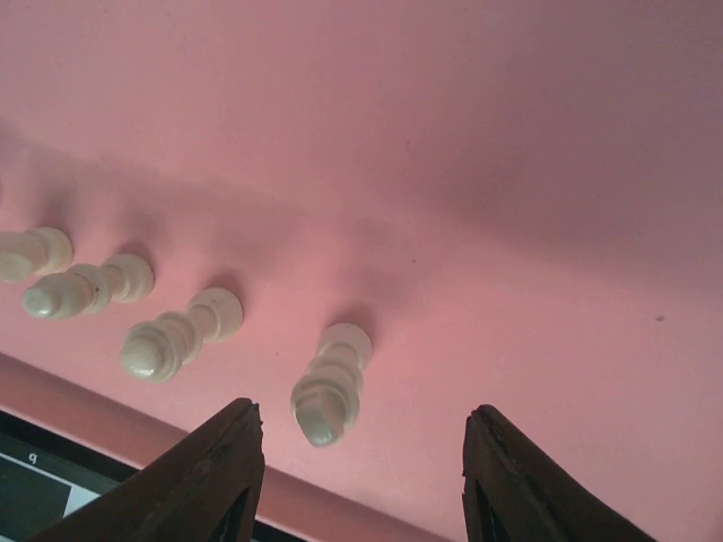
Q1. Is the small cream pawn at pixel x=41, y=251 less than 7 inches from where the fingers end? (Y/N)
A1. Y

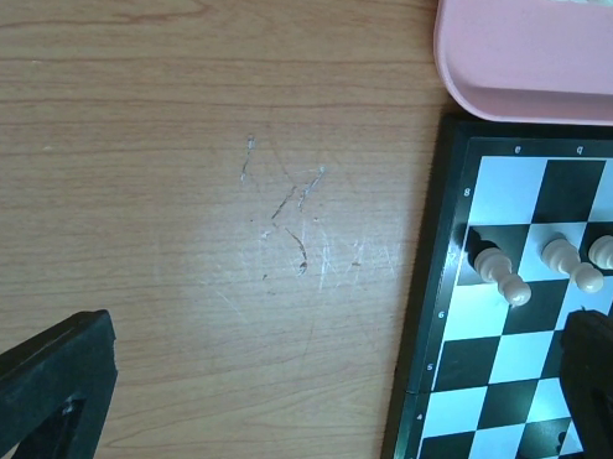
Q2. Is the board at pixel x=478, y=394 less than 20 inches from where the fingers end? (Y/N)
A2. Y

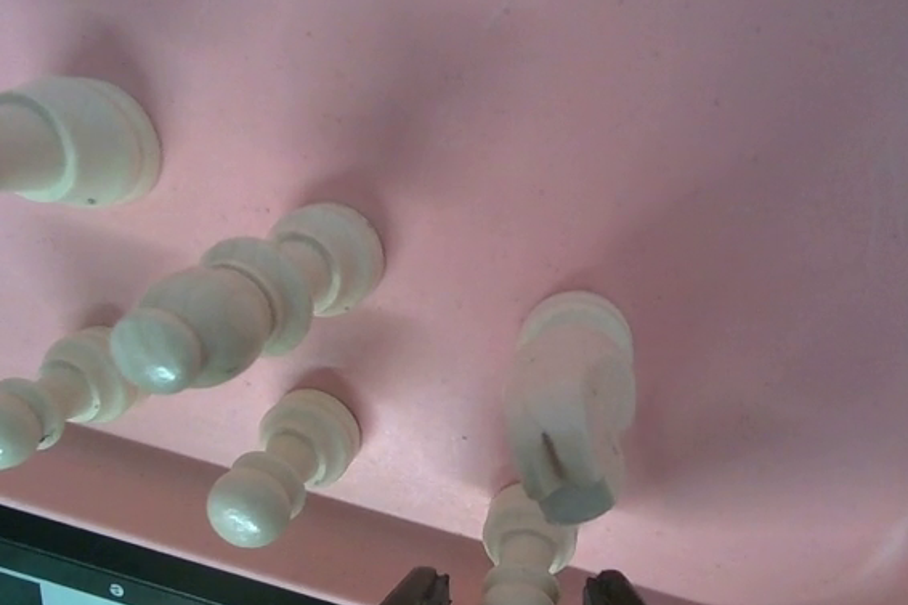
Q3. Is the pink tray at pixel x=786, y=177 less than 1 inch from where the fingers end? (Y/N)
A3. N

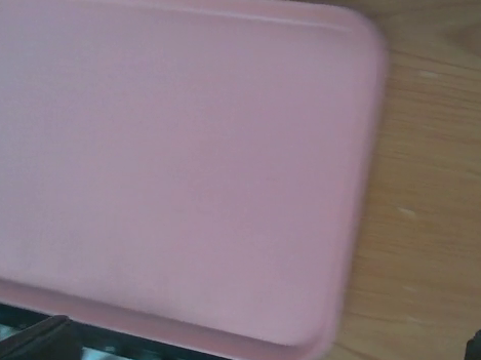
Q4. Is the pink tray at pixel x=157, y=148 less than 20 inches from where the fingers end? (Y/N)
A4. Y

